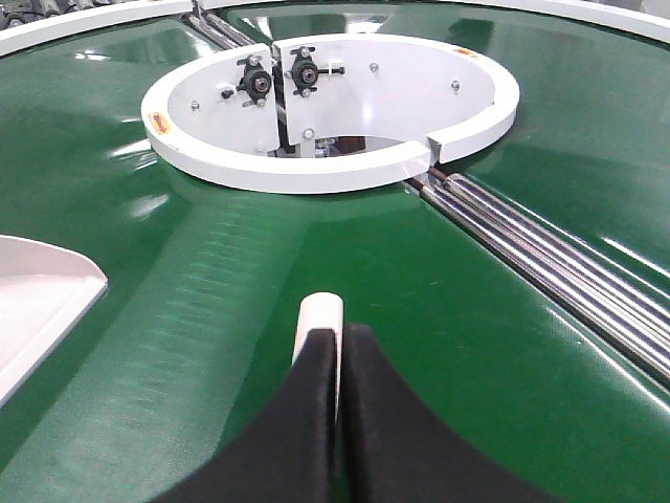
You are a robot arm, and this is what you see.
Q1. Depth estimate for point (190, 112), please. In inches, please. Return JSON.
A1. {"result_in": 37.6}

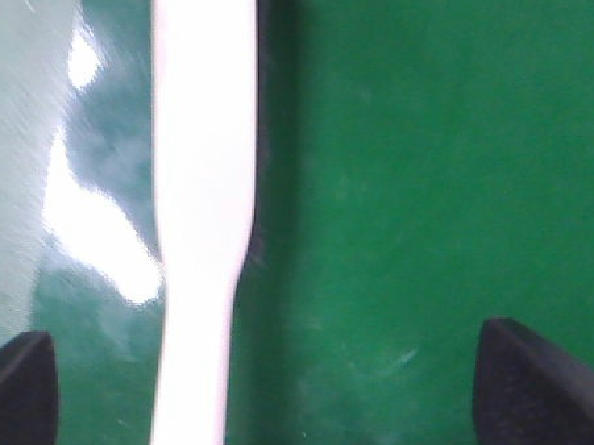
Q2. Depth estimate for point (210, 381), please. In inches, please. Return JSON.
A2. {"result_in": 8.4}

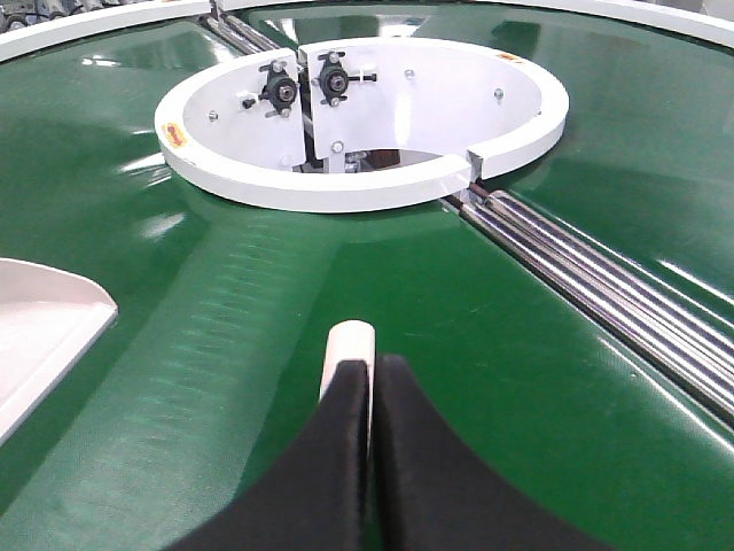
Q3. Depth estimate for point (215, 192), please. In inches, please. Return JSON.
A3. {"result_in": 28.1}

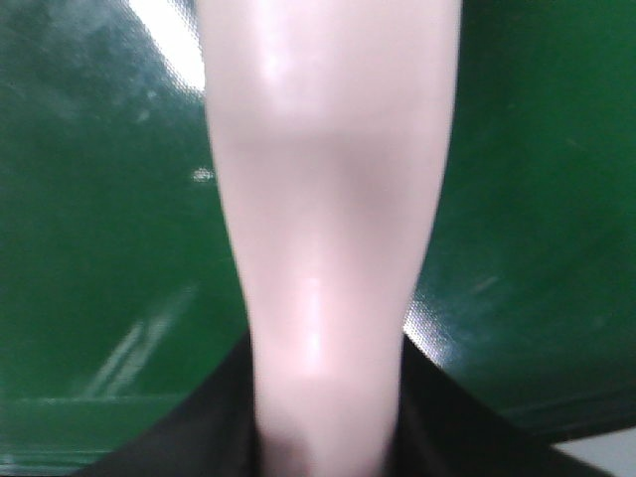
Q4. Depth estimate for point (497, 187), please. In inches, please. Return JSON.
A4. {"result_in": 6.3}

